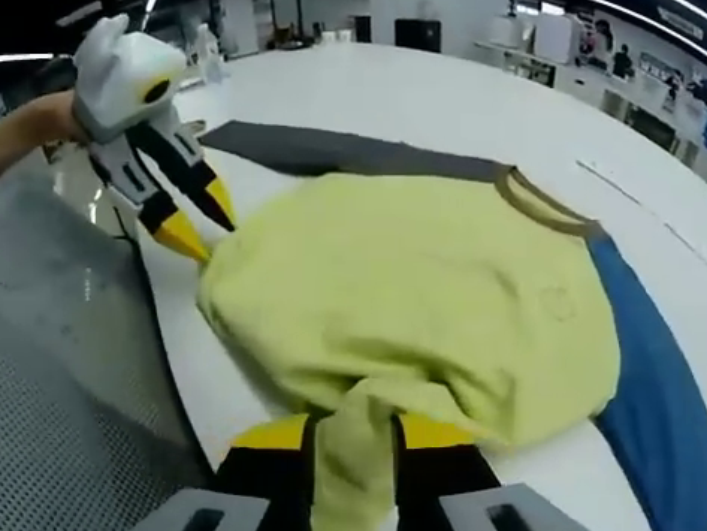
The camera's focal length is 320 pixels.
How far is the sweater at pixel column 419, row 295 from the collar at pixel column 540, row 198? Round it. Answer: 0.21 m
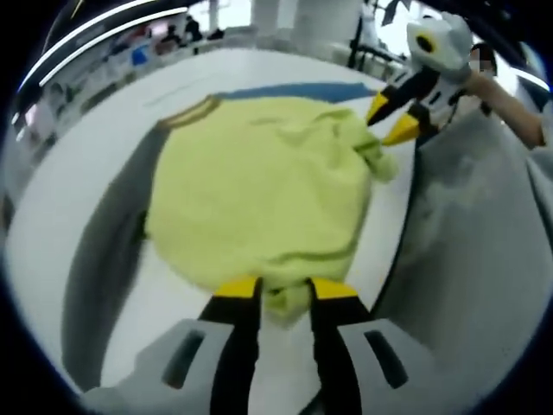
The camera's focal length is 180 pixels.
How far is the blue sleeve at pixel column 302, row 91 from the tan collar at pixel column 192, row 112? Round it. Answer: 0.24 m
